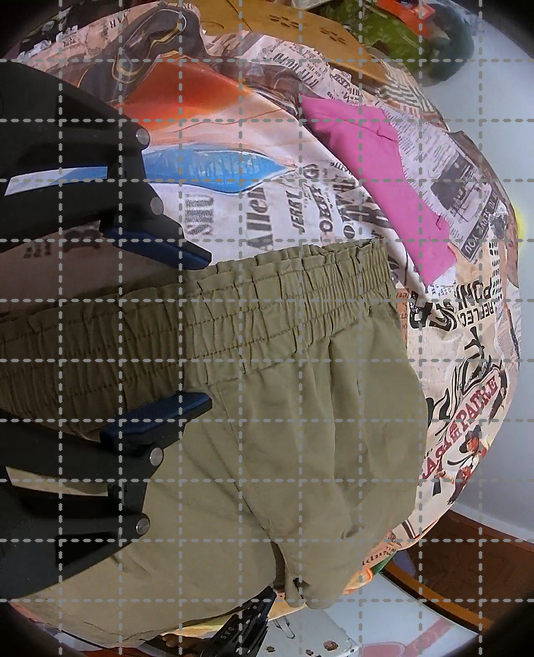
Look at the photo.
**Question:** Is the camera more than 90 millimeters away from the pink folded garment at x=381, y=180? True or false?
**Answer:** true

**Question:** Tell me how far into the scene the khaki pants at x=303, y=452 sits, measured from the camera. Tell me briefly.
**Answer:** 124 millimeters, roughly.

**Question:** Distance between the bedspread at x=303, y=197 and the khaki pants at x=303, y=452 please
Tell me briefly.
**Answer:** Approximately 165 millimeters.

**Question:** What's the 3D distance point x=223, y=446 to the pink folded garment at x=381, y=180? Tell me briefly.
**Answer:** About 265 millimeters apart.

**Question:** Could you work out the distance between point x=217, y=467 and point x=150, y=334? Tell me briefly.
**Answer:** Roughly 73 millimeters in a straight line.

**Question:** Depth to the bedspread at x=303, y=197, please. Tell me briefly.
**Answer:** Somewhere near 163 millimeters.

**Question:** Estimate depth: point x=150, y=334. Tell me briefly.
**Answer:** 98 millimeters.

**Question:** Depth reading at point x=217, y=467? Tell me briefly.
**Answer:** Its depth is about 113 millimeters.

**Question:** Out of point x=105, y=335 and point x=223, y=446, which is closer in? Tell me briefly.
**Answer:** Point x=105, y=335 is nearer.

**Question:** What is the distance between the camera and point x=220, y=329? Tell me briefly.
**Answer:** Roughly 114 millimeters.

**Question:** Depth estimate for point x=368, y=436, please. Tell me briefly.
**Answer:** That's 189 millimeters.

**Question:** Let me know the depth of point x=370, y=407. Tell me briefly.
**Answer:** I'd estimate 188 millimeters.

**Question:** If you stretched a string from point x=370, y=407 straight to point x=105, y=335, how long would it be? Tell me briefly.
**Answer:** About 190 millimeters apart.

